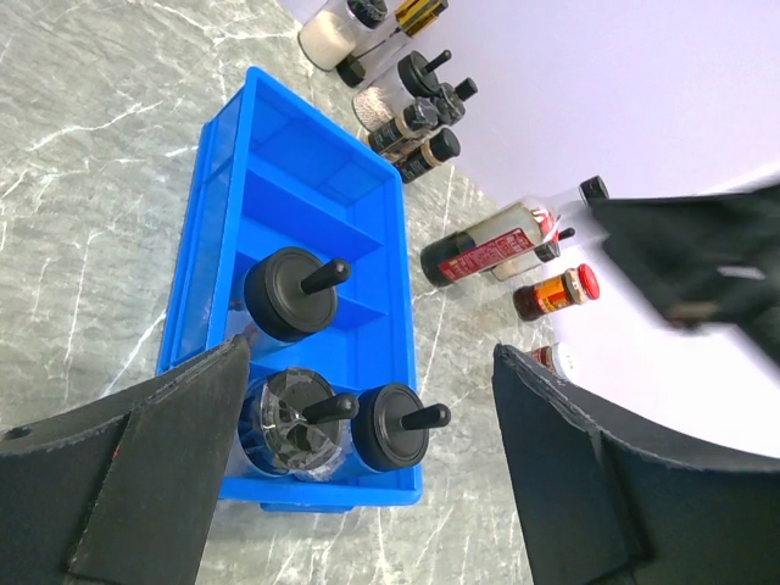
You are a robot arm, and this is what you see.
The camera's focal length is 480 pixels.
What width must the gripper clear to close on the jar located at (575, 287)? Give it in centimeters. Use a full sentence.

The physical width of the jar located at (575, 287) comes out to 5.7 centimetres.

What's the range from the camera to the blue tray located at (272, 143)? Give it in centimeters. Use a full sentence.

In this image, the depth of the blue tray located at (272, 143) is roughly 48.0 centimetres.

Quick question, how long is the jar located at (575, 287)? Give it in centimeters. Use a full sentence.

The real-world length of the jar located at (575, 287) comes to approximately 14.7 centimetres.

Estimate, in the real 3D scene, the distance from the black cap located at (391, 425) to the jar located at (575, 287). Give it in centimeters. Reply in plain English.

Straight-line distance, the black cap located at (391, 425) to the jar located at (575, 287): 55.5 centimetres.

Farther one, the black cap located at (391, 425) or the jar located at (575, 287)? Use a full sentence.

Checking the black cap located at (391, 425) against the jar located at (575, 287), the farther from the camera turns out to be the jar.

